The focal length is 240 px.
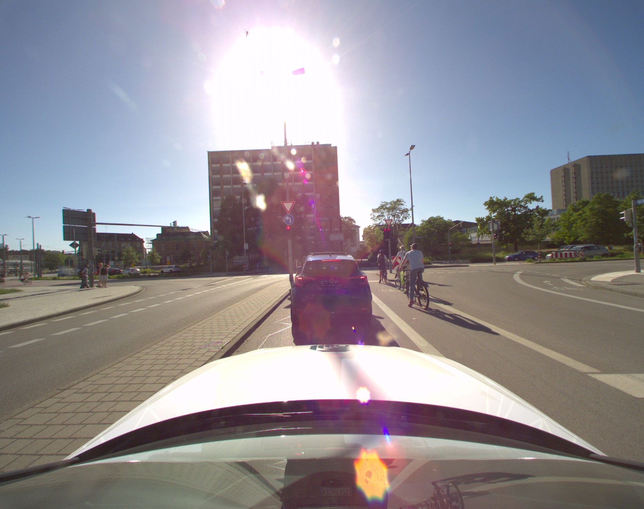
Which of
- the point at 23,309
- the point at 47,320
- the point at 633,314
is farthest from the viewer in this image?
the point at 23,309

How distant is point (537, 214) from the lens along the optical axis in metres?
42.0

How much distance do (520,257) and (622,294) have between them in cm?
3063

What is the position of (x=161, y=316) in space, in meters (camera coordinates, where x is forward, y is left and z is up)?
(6.79, 4.64, -1.75)

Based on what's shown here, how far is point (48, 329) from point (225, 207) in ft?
157

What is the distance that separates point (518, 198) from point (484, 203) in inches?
234

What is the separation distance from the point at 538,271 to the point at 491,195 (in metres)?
38.4

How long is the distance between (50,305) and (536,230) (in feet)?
165

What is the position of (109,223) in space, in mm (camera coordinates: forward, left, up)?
(20590, 18523, 2475)

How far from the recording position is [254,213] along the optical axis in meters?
49.6

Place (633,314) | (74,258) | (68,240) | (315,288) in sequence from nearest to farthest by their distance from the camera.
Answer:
(315,288)
(633,314)
(68,240)
(74,258)

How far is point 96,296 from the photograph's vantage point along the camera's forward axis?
1273 cm

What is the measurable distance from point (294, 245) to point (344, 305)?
159 feet

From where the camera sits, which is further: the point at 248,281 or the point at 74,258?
the point at 74,258

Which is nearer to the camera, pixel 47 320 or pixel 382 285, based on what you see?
pixel 47 320

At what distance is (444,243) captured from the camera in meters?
45.9

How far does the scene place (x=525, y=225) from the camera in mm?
41328

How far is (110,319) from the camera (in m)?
6.68

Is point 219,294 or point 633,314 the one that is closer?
point 633,314

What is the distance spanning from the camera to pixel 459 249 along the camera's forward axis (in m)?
49.5

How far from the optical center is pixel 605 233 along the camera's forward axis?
153 feet

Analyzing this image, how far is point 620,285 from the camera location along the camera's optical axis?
8986mm

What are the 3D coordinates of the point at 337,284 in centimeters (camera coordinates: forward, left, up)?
(496, -23, -65)
